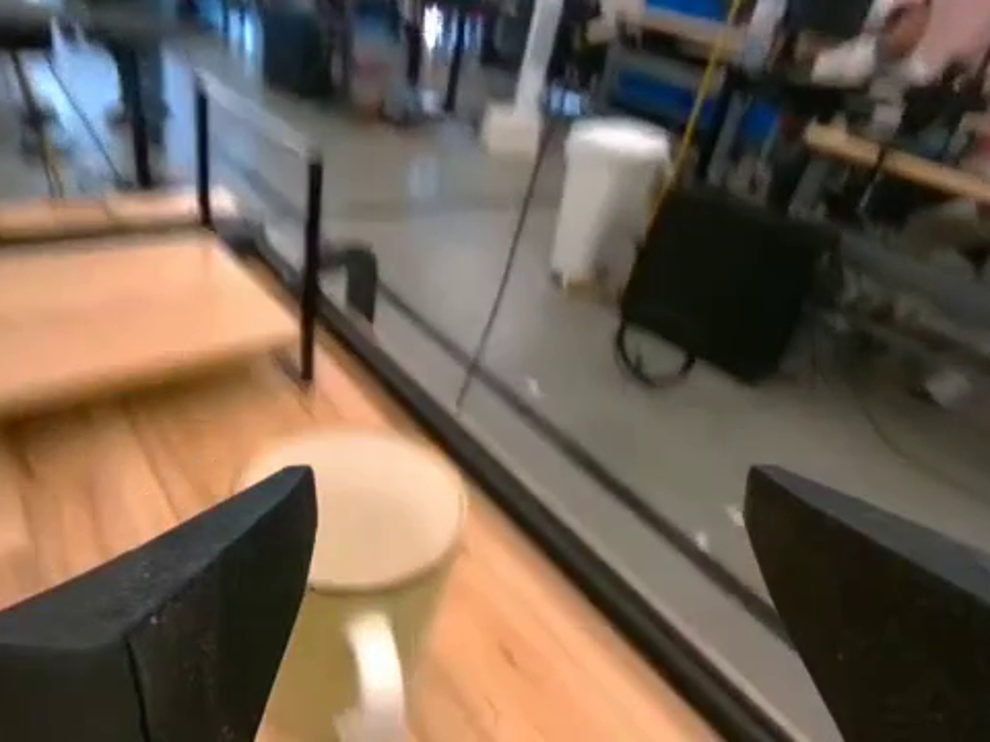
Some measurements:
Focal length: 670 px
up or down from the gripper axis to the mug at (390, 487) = down
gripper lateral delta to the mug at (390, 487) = left by 4.5 centimeters
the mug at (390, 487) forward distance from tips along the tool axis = 14.5 centimeters
